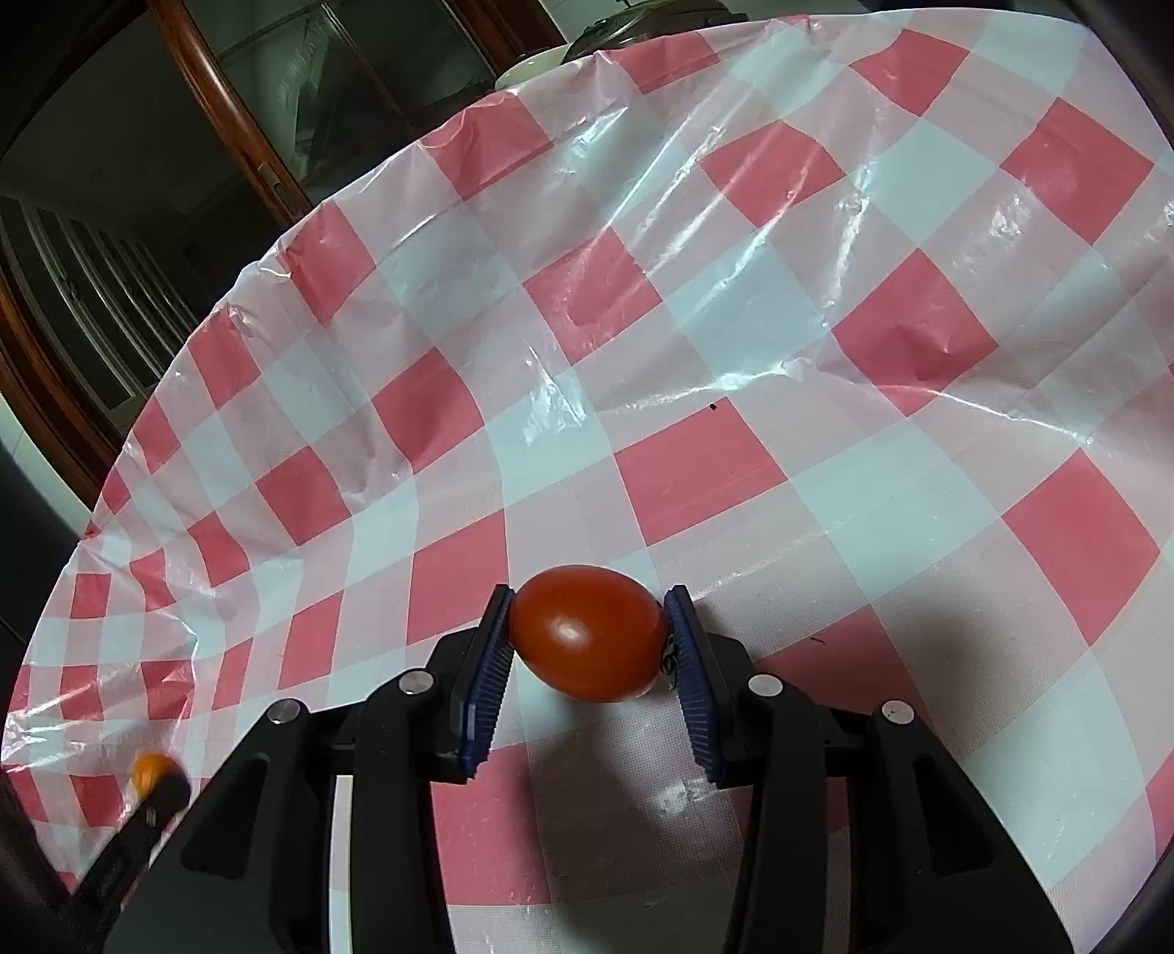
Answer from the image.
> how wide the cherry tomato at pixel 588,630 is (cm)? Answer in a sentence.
Edge to edge, the cherry tomato at pixel 588,630 spans 3.8 centimeters.
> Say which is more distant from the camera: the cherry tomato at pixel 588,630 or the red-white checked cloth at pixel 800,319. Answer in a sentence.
Between the cherry tomato at pixel 588,630 and the red-white checked cloth at pixel 800,319, the object deeper in the scene is the red-white checked cloth.
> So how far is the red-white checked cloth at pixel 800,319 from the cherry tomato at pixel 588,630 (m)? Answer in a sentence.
The actual distance between the red-white checked cloth at pixel 800,319 and the cherry tomato at pixel 588,630 is close to 0.157 meters.
